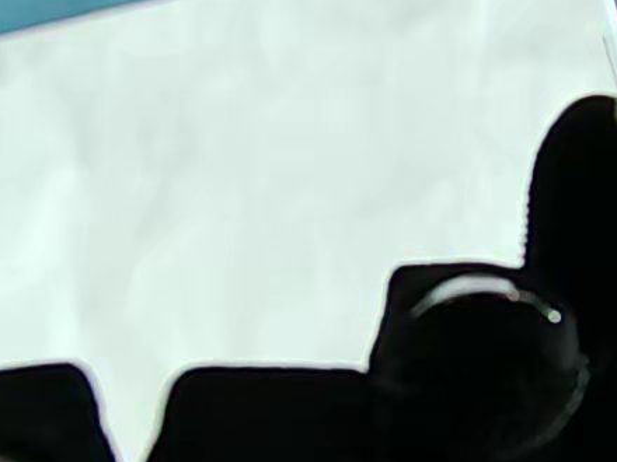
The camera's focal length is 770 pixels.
Please compare the surface at x=258, y=423 and the surface at x=108, y=319 and say which is nearer to the camera. Answer in a sentence.
=> When the surface at x=258, y=423 and the surface at x=108, y=319 are compared by distance to the camera, the closer is the surface at x=258, y=423.
Guess how far the surface at x=348, y=448 is from the lens. Measure in m. Answer in a sentence.
=> The surface at x=348, y=448 is at a depth of 0.065 meters.
Tell me how far into the scene the surface at x=147, y=279 sits, measured from the camera. Measure in m. Answer in a sentence.
=> The range from the camera to the surface at x=147, y=279 is 0.529 meters.
